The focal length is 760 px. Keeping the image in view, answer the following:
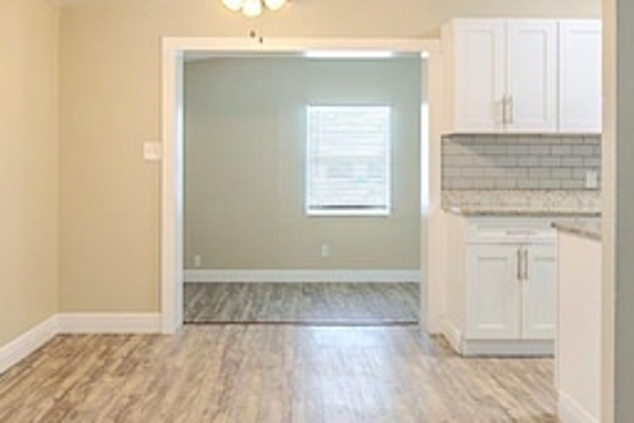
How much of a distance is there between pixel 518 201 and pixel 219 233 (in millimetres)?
4038

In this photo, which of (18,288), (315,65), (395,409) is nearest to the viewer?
(395,409)

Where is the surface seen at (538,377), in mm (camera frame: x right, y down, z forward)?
(1293, 960, 4538)

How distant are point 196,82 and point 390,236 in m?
2.74

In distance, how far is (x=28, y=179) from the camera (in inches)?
194

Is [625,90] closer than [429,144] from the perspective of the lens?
Yes

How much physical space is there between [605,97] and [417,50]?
2626 millimetres

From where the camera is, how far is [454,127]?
5.24 m

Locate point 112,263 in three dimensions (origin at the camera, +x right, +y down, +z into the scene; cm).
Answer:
(-150, 37, 555)

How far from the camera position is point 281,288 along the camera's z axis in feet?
26.2

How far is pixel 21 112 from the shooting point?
4.76 meters

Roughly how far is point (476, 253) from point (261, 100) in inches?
159

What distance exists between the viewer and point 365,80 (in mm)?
8328

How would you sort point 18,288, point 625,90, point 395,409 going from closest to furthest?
point 625,90, point 395,409, point 18,288

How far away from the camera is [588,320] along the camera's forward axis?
338cm

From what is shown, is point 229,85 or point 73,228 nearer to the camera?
point 73,228

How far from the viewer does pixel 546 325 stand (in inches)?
196

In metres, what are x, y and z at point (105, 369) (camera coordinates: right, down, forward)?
(-1.28, 0.94, 4.60)

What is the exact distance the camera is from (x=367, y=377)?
453cm

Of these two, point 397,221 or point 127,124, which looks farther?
point 397,221

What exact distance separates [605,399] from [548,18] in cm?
312

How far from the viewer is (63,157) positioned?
547 cm

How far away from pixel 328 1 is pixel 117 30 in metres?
1.55
